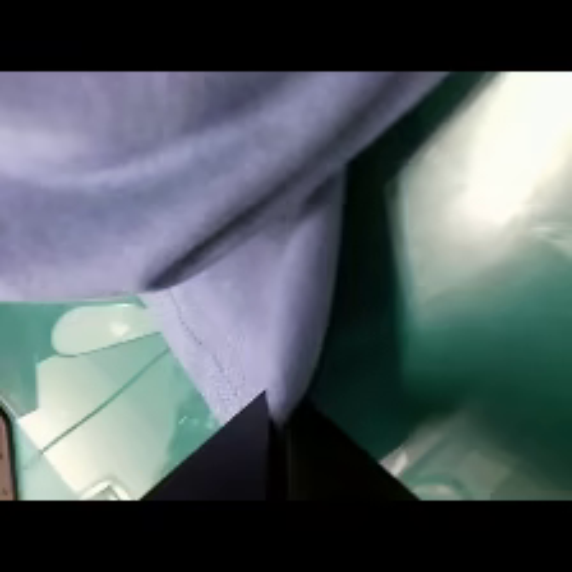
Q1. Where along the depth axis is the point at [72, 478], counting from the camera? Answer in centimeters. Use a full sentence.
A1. The depth of the point at [72, 478] is 36.6 cm.

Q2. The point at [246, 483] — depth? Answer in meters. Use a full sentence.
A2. Seen from the camera, the point at [246, 483] lies at a depth of 0.110 m.

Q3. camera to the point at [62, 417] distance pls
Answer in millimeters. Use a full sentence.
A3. Along the camera's viewing axis, the point at [62, 417] is 336 mm out.

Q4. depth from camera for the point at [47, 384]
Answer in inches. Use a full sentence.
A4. Along the camera's viewing axis, the point at [47, 384] is 13.1 in out.

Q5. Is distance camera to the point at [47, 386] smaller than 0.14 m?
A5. no

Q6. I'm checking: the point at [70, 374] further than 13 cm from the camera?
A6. yes

